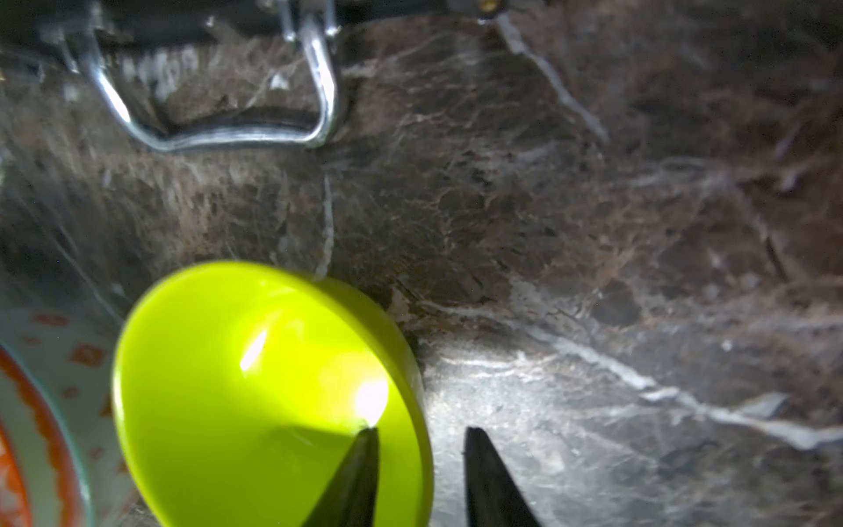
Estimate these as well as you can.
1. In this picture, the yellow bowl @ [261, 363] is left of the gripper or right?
Left
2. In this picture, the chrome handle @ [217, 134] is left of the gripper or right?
Left
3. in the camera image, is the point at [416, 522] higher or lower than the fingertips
Lower
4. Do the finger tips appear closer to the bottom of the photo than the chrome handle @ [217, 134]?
Yep
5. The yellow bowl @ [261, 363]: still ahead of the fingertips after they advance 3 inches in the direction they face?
Nope
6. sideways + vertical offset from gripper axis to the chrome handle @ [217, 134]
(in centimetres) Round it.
9 centimetres to the left; 8 centimetres up
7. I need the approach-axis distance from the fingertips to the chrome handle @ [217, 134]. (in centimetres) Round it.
Approximately 7 centimetres
